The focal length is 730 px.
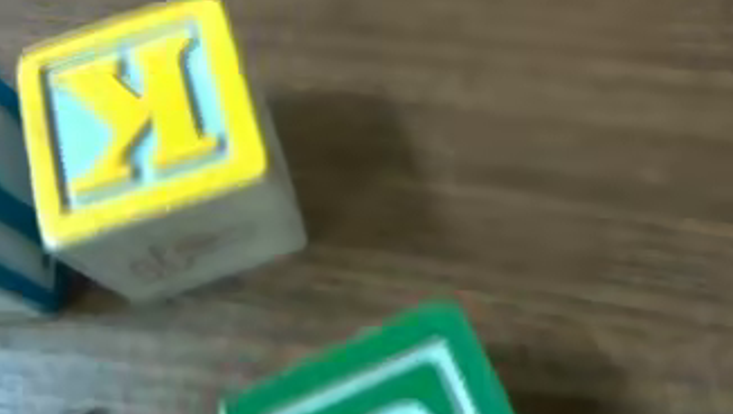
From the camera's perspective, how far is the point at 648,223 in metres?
0.117

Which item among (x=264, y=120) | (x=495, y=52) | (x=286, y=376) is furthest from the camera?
(x=495, y=52)

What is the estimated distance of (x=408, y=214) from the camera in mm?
122

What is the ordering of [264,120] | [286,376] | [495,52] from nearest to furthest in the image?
1. [286,376]
2. [264,120]
3. [495,52]

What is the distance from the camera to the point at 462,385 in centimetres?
8.1

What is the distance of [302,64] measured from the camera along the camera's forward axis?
0.439 feet

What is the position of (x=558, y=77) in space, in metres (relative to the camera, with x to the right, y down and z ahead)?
(0.034, -0.023, 0.128)

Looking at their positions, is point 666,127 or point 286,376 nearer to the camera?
point 286,376

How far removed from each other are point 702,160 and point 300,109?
6.9 cm

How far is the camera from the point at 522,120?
0.125m

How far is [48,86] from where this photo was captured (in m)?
0.102

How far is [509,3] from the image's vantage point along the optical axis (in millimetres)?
134

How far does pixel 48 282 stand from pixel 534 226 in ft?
0.259

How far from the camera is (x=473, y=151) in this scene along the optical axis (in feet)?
0.408

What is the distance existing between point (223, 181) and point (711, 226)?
7.7 cm

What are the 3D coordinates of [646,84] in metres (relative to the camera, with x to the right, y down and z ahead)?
(0.049, -0.021, 0.126)

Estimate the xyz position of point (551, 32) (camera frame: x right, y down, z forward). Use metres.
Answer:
(0.034, -0.032, 0.131)

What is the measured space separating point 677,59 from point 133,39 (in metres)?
0.091

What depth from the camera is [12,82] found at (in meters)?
0.139

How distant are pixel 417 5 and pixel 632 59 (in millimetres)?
40

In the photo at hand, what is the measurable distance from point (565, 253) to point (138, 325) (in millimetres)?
70

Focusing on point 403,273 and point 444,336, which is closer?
point 444,336

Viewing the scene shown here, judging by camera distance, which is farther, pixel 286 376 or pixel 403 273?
pixel 403 273
